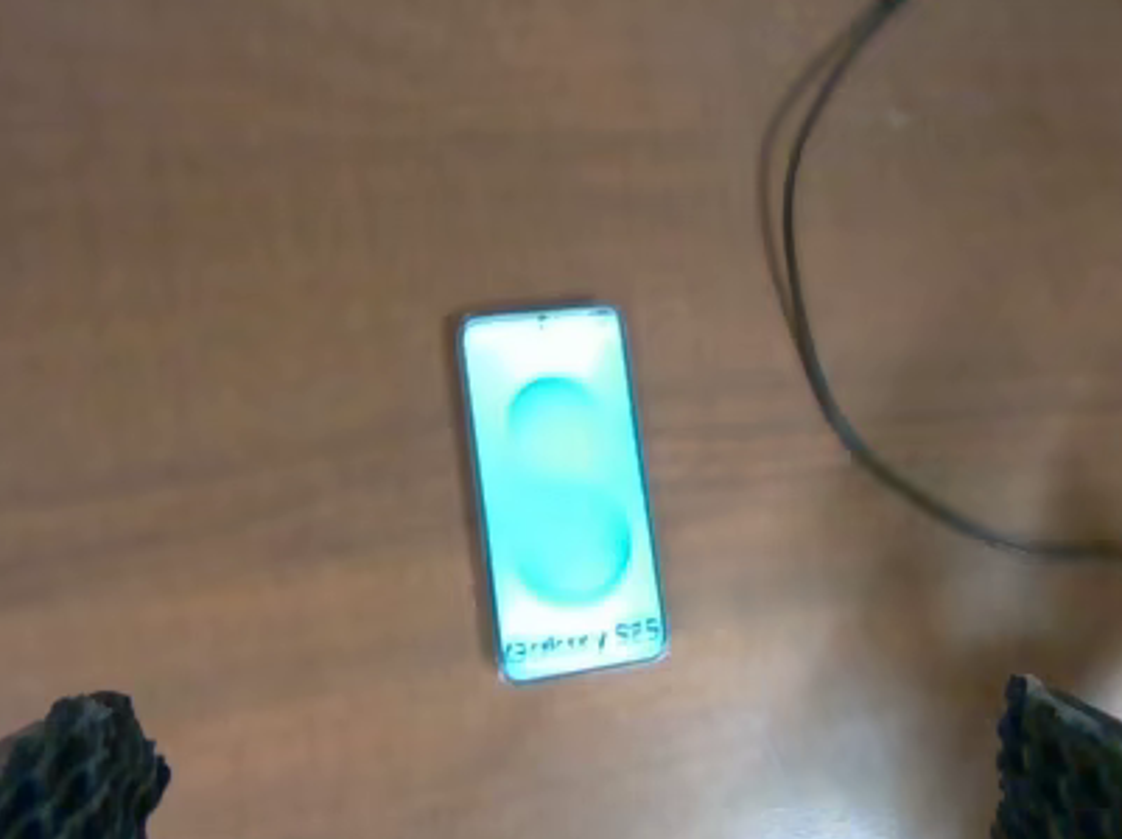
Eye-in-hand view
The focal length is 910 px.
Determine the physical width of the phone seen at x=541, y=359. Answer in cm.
Probably around 6.9 centimeters.
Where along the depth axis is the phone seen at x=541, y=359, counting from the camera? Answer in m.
Roughly 0.376 meters.
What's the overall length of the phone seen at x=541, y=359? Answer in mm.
Approximately 147 millimeters.
